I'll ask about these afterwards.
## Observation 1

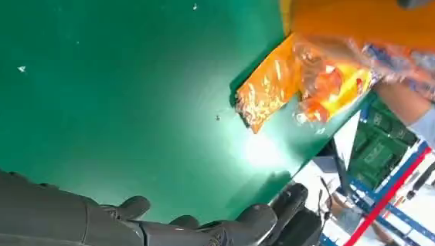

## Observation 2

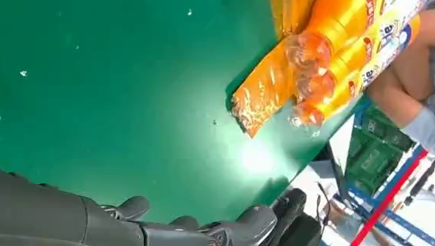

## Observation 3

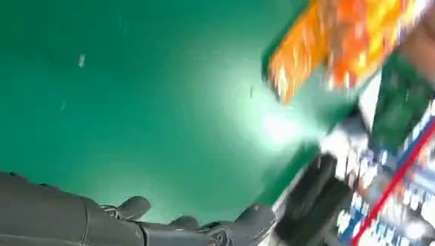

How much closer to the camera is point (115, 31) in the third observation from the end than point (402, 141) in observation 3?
237.9 cm

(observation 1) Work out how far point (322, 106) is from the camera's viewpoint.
around 54.2 cm

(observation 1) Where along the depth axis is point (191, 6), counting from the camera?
around 31.7 cm

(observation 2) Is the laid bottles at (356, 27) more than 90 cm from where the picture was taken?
no

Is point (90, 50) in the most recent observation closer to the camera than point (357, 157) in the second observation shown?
yes

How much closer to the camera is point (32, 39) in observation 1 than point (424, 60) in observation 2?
52.8 cm

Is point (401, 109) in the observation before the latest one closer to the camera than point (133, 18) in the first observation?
no

